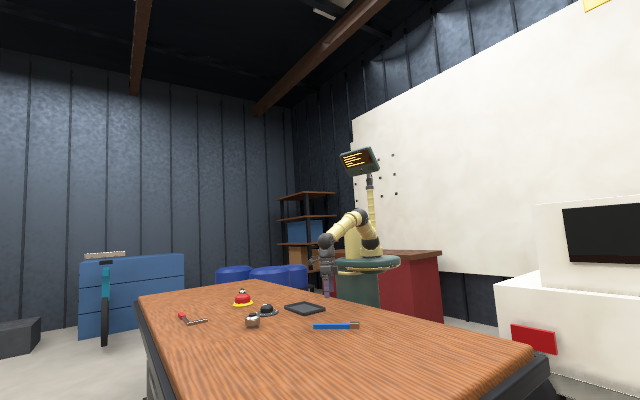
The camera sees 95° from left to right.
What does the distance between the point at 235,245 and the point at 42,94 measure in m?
4.054

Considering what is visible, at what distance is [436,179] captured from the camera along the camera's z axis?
12.896ft

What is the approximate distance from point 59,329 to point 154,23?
479.3 cm

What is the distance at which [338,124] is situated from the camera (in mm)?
5806

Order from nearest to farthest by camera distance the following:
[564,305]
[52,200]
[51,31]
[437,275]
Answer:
[564,305] < [437,275] < [51,31] < [52,200]

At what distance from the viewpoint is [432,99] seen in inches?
157.09

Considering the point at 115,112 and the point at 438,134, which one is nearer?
the point at 438,134

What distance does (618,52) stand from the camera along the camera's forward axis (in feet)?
8.243

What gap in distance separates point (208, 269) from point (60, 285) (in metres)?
2.217

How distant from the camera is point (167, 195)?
557.8 cm

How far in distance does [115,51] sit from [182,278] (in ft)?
12.606

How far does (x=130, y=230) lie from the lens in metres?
5.174

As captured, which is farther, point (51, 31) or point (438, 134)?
point (51, 31)

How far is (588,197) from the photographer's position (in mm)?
2665

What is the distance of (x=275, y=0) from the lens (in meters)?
3.957

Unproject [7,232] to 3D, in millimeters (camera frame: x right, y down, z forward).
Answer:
(-4589, 477, 4313)

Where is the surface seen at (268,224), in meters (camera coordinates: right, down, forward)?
(-1.171, 0.557, 6.675)

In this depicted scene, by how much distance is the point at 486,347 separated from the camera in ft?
3.220

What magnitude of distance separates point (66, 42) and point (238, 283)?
482.4 cm

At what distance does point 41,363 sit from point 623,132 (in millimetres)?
6096

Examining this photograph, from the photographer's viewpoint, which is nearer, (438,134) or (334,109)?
(438,134)

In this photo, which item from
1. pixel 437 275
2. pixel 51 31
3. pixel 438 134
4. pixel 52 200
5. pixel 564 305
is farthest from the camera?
pixel 52 200

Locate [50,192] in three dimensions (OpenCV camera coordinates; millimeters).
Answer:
(-4255, -118, 4637)
